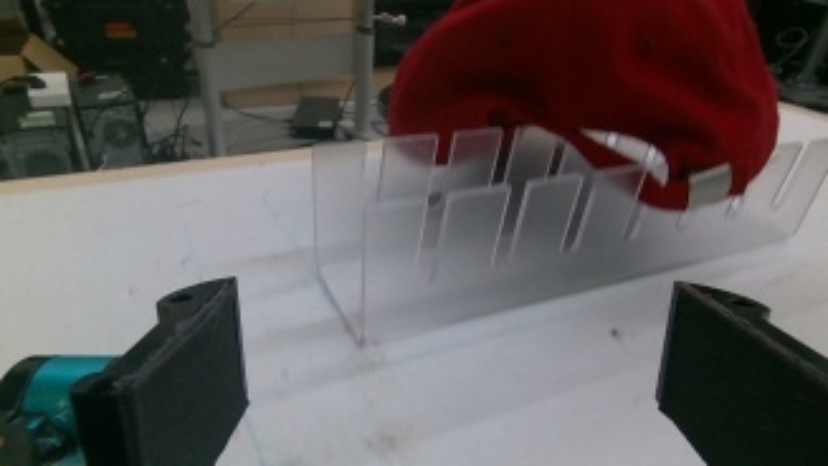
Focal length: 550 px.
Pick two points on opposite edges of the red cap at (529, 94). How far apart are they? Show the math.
True size ≈ 19.0 cm
Edges: (393, 94), (776, 94)
Apparent size = 776 - 393 = 383 px
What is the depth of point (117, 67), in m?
2.47
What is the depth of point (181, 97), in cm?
262.7
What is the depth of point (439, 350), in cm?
24.3
